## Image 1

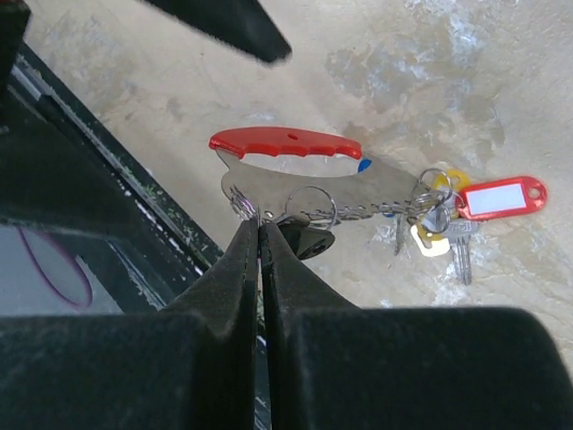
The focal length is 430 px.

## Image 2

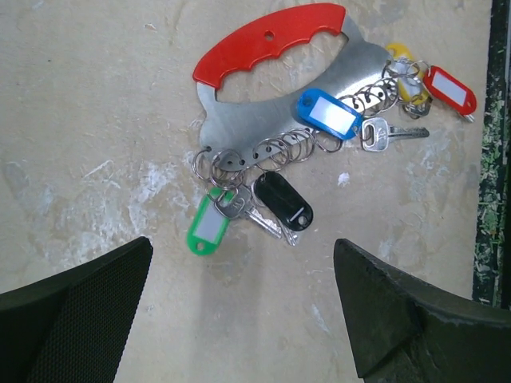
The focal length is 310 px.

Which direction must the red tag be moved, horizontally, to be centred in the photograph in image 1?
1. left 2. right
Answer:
1
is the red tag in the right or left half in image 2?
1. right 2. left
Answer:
1
